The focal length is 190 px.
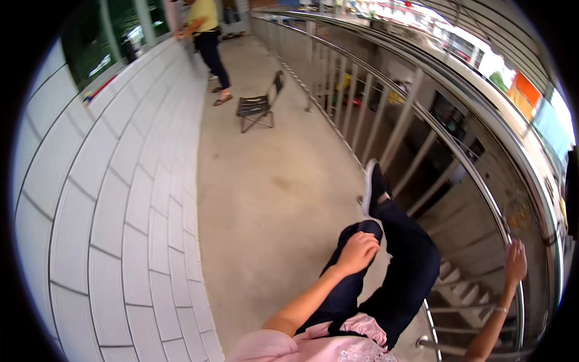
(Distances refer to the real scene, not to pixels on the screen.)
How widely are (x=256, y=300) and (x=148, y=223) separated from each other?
673 mm

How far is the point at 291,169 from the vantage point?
129.1 cm

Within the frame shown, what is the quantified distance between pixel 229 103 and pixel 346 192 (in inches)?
64.31

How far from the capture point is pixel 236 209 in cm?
108.1

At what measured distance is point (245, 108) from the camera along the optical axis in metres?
1.533

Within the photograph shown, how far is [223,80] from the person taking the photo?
174.9cm

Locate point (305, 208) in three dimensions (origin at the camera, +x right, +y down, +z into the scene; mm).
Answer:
(53, 100, 1151)

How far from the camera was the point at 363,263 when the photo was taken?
438mm

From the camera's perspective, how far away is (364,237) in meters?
0.489

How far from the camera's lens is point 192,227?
0.998 m

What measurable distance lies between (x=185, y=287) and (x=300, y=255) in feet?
2.122

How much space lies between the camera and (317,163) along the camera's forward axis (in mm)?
1332

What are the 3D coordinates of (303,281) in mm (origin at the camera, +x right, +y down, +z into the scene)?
(34, 501, 957)

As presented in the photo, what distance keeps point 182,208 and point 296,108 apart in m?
1.362

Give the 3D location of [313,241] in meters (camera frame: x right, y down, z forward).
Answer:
(0.093, 0.285, 1.062)

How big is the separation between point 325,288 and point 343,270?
6.4 cm

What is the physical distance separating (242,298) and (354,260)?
731 millimetres

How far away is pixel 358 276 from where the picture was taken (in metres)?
0.467

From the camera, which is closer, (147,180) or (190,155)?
(147,180)
